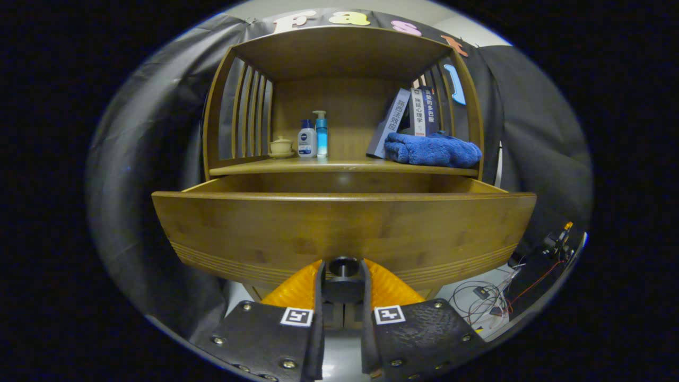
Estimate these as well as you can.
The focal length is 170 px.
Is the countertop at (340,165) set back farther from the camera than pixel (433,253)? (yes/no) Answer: Yes
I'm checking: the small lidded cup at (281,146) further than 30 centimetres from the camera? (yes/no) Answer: Yes
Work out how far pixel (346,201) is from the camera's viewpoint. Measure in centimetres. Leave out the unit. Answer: 14.3
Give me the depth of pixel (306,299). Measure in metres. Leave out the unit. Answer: 0.085
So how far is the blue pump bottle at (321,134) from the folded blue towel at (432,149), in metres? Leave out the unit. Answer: 0.371
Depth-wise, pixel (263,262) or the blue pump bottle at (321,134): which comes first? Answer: pixel (263,262)
